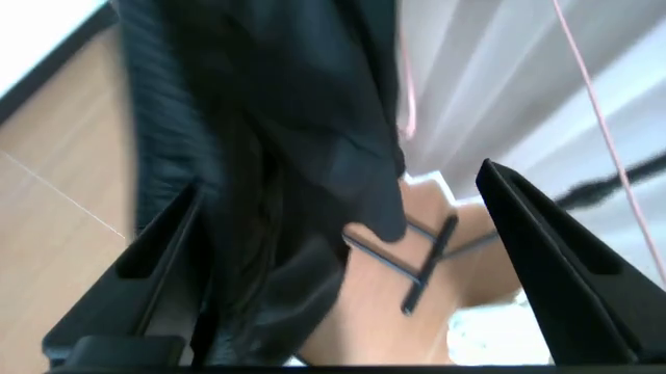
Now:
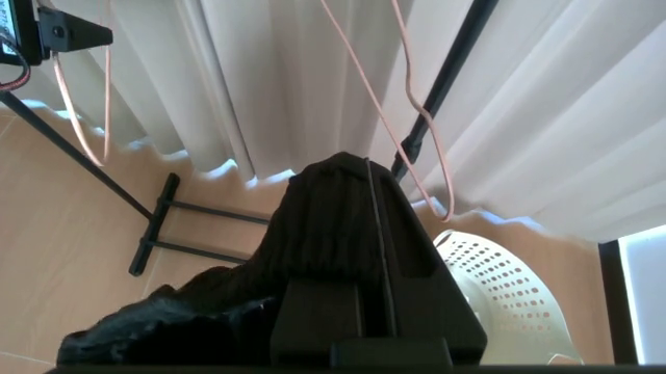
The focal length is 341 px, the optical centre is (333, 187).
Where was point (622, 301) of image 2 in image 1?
out of view
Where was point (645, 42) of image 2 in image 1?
out of view
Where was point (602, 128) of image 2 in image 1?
out of view
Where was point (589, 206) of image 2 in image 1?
out of view
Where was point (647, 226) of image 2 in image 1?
out of view
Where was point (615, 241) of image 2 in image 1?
out of view
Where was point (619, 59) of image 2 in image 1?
out of view
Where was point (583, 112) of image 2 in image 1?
out of view
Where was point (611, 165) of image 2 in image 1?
out of view
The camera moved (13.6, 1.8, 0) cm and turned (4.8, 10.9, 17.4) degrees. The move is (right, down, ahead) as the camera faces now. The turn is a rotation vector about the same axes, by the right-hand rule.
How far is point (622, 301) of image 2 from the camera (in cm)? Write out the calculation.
In image 1: out of view, so can't triangulate
Estimated depth ≈ 123.2 cm
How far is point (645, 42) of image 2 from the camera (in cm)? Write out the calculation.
In image 1: out of view, so can't triangulate
Estimated depth ≈ 57.3 cm
